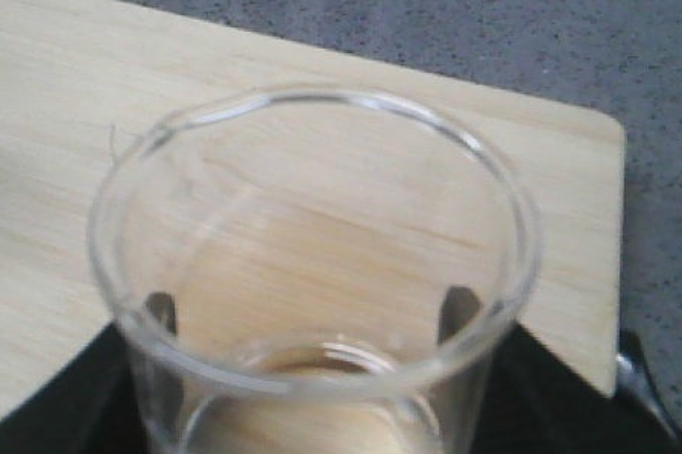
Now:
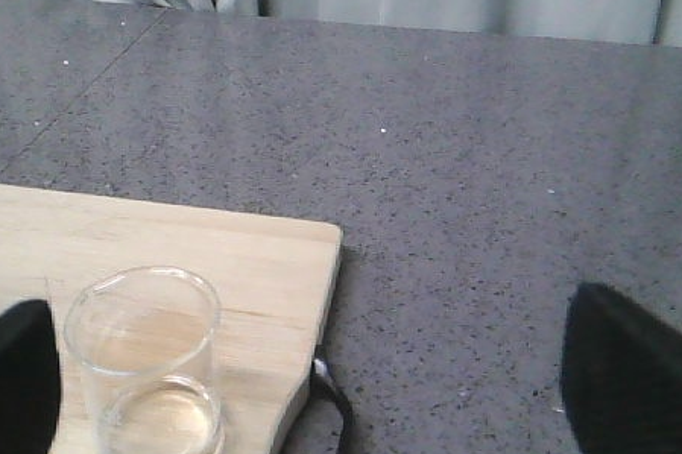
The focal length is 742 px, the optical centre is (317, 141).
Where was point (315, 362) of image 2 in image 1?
[618, 361]
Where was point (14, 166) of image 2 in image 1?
out of view
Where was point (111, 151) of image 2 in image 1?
out of view
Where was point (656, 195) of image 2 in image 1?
out of view
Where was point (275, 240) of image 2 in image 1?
[505, 126]
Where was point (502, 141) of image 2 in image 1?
out of view
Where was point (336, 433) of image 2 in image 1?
out of view
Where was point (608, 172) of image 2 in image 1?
out of view
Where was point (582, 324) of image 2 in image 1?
on the gripper
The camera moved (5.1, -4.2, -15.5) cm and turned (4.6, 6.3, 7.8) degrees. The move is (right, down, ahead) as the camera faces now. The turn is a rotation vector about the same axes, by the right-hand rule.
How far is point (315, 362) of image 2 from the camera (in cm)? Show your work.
In image 1: (618, 361)
Lens distortion: small
With the camera's turn undone = (618, 361) rotated by (-4.6, -6.3, -7.8) degrees = (563, 380)
Parallax in x = 563 - 315 = 248 px
Pixels from centre = 563 - 317 = 246 px
Depth = (focal length * move right - pixels from centre * move ahead) / parallax = (742 * 5.1 - 246 * (-15.5)) / 248 = (3784.2 - (-3813)) / 248 = 7597.2 / 248 = 30.6 cm
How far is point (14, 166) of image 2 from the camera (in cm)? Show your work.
In image 1: out of view, so can't triangulate
Estimated depth ≈ 45.8 cm
